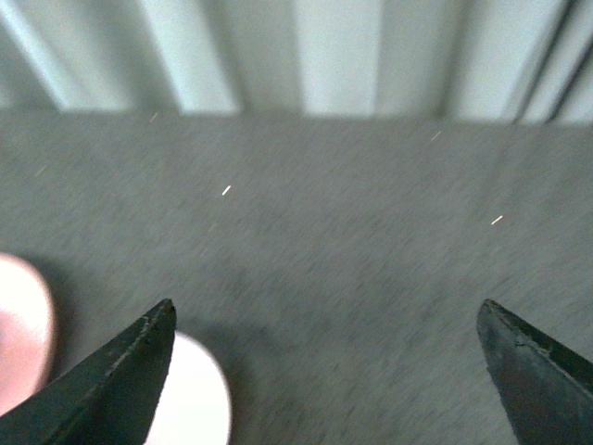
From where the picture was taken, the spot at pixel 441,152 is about 421 millimeters away.
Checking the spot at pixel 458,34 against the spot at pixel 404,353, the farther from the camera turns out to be the spot at pixel 458,34.
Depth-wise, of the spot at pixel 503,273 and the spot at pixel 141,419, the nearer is the spot at pixel 141,419.
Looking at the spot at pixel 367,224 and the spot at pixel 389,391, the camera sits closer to the spot at pixel 389,391.
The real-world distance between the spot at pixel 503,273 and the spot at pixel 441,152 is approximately 165 millimeters.
